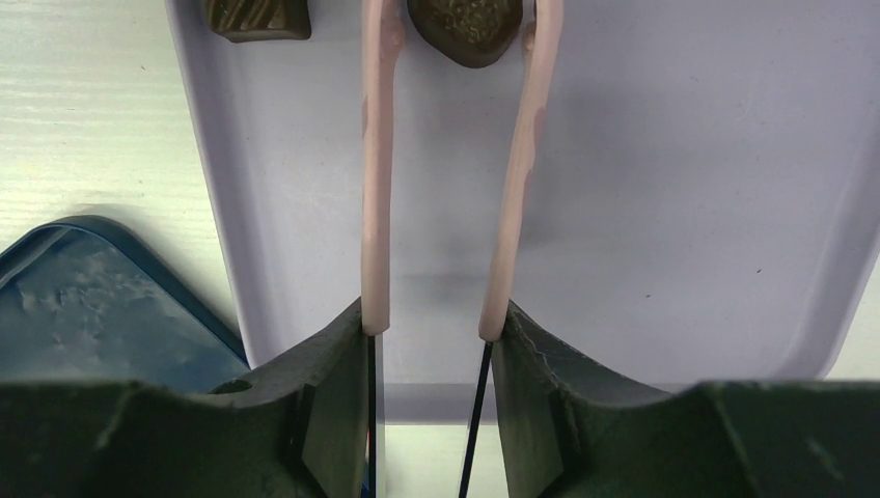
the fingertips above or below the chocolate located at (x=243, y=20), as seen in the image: below
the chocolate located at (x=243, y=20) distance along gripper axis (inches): 2.0
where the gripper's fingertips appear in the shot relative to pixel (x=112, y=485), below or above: above
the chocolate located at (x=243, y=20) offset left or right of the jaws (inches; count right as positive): -2.1
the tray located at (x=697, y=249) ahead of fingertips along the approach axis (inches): 0.8
